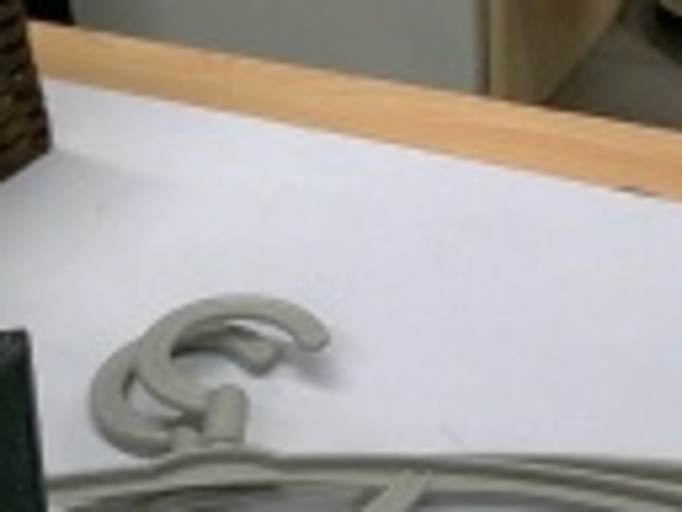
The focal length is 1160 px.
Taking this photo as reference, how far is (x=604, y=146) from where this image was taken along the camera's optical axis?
0.549 meters

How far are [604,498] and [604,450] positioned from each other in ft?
0.109

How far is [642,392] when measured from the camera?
37.2 cm

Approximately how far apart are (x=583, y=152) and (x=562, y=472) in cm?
25.0

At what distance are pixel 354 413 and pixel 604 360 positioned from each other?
3.43 inches

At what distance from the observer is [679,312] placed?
406 millimetres

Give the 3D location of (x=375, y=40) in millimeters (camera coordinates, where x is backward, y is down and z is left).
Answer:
(-1706, -313, -53)

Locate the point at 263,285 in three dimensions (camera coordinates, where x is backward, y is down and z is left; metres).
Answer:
(-0.442, 0.012, 0.028)

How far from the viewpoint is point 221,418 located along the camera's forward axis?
1.164 ft

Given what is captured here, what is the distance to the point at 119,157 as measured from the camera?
53.9cm

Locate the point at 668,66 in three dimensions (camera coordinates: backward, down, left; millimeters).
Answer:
(-1925, -315, -550)

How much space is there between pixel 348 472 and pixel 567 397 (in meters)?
0.083

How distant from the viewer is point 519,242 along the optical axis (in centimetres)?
45.1

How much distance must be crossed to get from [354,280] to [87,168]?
0.157 meters

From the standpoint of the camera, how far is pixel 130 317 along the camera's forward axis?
435 mm

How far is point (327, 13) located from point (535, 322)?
4.496ft

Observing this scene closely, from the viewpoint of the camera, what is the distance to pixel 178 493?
0.336 m

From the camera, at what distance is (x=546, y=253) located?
0.443 m
